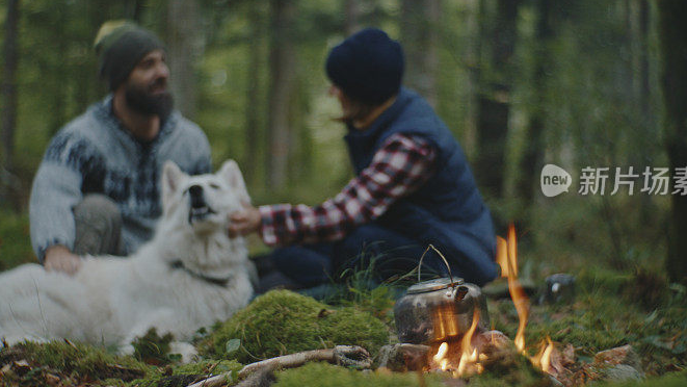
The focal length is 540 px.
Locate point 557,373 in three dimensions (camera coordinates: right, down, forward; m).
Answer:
(0.89, 0.75, 2.23)

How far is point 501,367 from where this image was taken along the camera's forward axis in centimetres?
207

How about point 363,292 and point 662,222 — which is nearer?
point 363,292

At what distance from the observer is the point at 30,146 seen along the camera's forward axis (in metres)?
15.8

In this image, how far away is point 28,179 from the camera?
11958 mm

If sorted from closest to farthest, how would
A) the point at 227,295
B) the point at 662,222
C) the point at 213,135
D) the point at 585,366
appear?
1. the point at 585,366
2. the point at 227,295
3. the point at 662,222
4. the point at 213,135

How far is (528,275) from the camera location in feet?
14.6

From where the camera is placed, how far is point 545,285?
3.89 meters

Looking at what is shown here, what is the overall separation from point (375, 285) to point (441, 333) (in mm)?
1193

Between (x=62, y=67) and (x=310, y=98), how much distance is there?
805 centimetres

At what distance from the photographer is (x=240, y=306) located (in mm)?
3612

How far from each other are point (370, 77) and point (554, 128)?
241 cm

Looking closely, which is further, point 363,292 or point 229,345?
point 363,292

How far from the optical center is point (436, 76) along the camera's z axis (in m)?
8.87

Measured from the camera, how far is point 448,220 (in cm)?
340

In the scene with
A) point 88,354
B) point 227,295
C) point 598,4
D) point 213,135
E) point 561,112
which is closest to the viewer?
point 88,354

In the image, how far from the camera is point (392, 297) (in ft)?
10.6

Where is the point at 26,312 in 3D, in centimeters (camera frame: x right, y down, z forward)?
(-189, 71, 327)

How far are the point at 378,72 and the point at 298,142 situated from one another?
42.0 feet

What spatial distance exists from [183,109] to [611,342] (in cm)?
522

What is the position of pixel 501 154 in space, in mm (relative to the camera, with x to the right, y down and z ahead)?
(2182, -539, 7364)

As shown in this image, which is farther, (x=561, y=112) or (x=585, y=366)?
(x=561, y=112)

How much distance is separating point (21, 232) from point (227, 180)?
4.19 metres
